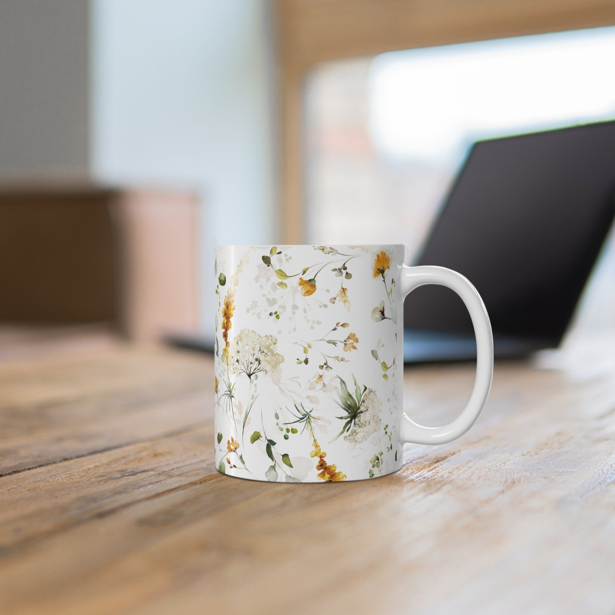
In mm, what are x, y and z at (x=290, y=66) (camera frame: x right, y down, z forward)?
(-83, -1168, 3299)

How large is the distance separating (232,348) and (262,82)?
2.99m

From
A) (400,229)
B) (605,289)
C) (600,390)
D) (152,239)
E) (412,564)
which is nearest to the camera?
(412,564)

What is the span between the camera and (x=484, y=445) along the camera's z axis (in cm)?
48

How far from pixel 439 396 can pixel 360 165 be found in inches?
103

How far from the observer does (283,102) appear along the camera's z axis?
3.32 meters

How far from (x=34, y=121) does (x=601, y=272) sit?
2.11 meters

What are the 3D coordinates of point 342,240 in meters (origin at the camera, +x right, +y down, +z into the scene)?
(0.17, -0.32, 3.30)

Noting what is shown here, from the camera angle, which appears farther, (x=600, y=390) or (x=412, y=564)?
(x=600, y=390)

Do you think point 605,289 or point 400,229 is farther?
point 400,229

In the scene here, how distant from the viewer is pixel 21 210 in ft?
6.73

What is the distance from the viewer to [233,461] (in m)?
0.40

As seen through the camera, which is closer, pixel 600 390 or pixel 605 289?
pixel 600 390

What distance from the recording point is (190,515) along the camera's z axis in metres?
0.34

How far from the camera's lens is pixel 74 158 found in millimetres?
2422

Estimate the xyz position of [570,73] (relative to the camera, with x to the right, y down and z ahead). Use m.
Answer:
(1.03, -0.91, 2.66)

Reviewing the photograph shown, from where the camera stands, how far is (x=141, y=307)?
81.7 inches

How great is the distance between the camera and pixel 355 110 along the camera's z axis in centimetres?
315

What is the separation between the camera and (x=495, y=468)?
1.39 feet

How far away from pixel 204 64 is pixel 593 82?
155 cm

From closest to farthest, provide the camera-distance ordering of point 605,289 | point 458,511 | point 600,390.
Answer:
point 458,511 < point 600,390 < point 605,289

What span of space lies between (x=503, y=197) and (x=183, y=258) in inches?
60.0

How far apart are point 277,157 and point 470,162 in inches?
94.2
